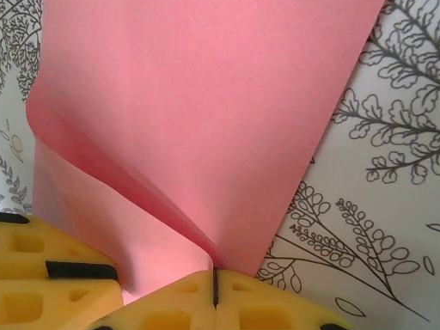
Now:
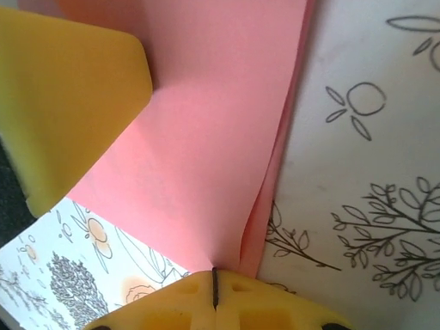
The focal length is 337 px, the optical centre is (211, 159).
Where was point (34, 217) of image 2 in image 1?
moved
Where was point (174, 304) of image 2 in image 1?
on the gripper
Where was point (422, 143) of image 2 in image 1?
out of view
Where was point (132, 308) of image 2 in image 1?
on the gripper
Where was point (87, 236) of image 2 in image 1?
out of view
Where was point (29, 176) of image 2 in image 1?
out of view
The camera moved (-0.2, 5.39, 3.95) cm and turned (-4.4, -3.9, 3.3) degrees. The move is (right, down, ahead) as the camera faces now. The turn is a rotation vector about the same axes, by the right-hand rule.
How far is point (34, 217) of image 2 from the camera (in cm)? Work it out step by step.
Match in image 1: it moved, so can't triangulate
Depth by eye ≈ 5.6 cm
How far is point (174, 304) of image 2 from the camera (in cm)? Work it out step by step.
Match in image 1: it moves with the camera, so can't triangulate
Depth by eye ≈ 7.0 cm
